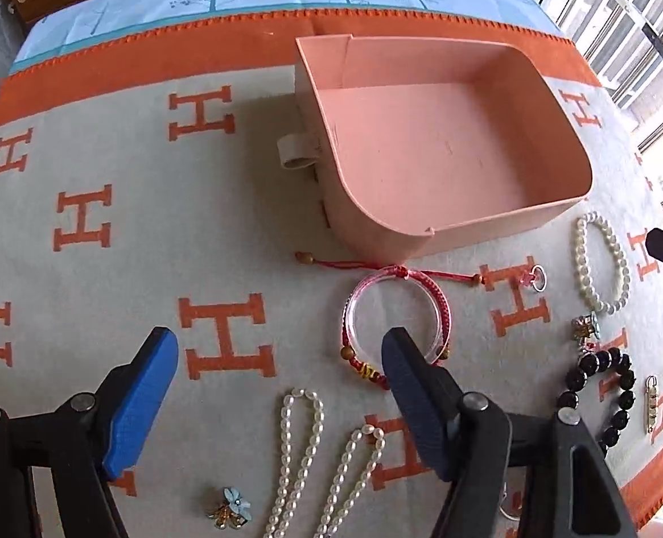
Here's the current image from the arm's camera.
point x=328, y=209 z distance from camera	7.4 inches
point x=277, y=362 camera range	6.8 inches
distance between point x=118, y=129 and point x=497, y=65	11.3 inches
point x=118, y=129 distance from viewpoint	7.8 inches
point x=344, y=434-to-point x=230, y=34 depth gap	2.5 inches
